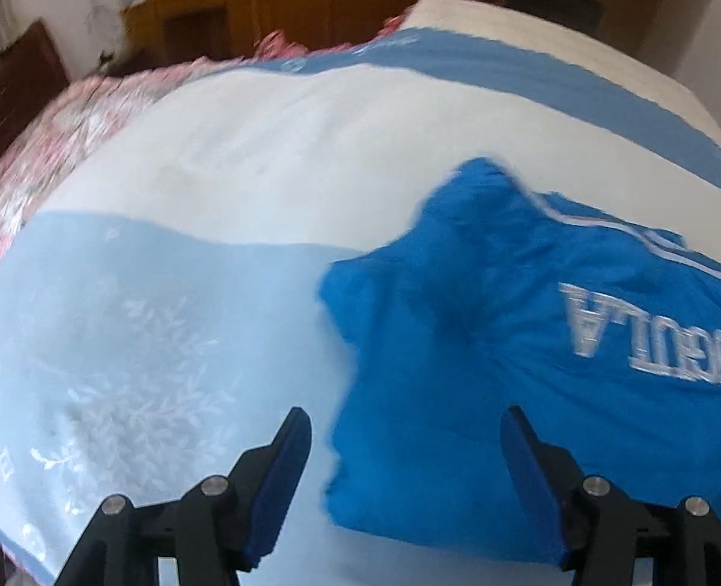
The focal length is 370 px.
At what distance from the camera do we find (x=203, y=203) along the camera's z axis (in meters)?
0.334

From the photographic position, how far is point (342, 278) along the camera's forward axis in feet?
0.801

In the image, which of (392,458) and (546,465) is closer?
(546,465)

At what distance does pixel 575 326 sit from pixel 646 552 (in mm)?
187

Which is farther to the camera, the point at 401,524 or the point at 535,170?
the point at 535,170

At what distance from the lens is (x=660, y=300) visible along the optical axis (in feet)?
0.732

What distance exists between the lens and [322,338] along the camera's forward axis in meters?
0.273

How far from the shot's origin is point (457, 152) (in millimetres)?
369

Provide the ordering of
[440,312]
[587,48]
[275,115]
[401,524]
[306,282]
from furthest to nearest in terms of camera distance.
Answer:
[587,48], [275,115], [306,282], [440,312], [401,524]

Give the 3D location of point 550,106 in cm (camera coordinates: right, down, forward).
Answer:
(27.8, -29.6, 45.7)

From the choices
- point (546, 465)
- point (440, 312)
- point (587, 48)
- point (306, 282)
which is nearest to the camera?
point (546, 465)

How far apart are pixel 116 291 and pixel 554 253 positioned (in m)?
0.371

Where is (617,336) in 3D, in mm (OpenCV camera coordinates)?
(177, 27, 208)

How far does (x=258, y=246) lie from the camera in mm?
308

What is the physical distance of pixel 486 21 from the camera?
0.734 meters

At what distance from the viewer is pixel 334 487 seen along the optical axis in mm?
181

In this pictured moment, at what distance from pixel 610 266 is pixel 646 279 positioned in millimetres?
39

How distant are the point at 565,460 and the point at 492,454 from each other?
102mm

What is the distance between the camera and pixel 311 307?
287 mm

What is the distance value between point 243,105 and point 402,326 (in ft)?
1.358

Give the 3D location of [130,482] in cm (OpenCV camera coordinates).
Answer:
(-17.9, 13.4, 20.9)

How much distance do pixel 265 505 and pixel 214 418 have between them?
0.645ft
